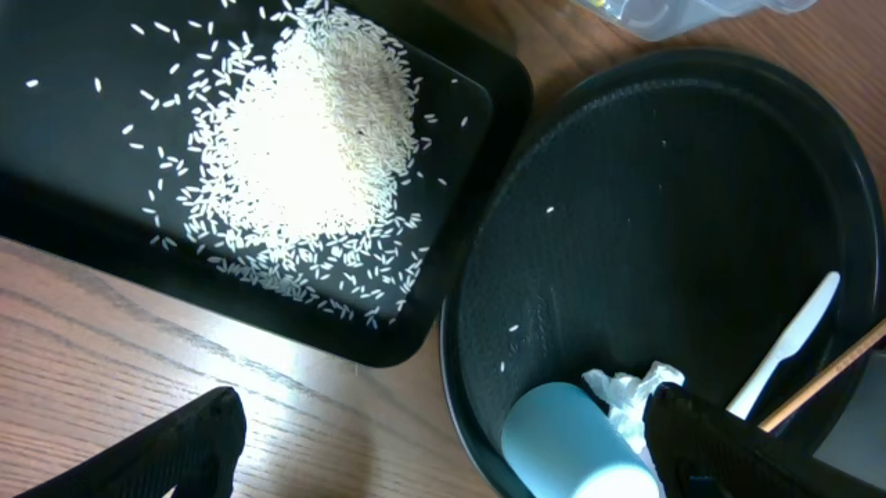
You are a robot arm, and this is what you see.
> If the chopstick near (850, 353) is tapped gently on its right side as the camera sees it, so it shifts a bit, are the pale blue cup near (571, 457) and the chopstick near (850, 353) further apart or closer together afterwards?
Closer together.
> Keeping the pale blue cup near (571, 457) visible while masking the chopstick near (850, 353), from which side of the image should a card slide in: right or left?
Right.
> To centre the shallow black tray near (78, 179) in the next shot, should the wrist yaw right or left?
Left.
